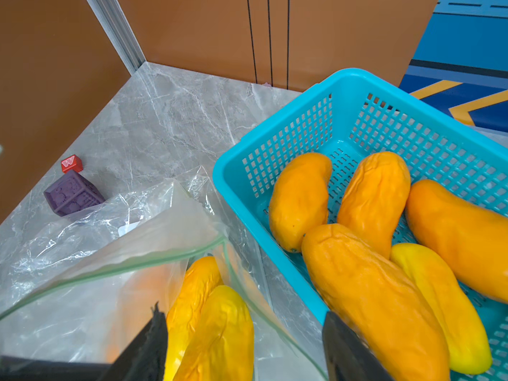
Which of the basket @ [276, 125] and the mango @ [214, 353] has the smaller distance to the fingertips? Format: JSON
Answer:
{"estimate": "mango"}
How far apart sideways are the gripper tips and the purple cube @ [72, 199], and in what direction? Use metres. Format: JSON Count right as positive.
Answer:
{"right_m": -0.274}
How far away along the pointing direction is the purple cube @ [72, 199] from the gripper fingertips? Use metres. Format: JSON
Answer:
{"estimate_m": 0.267}
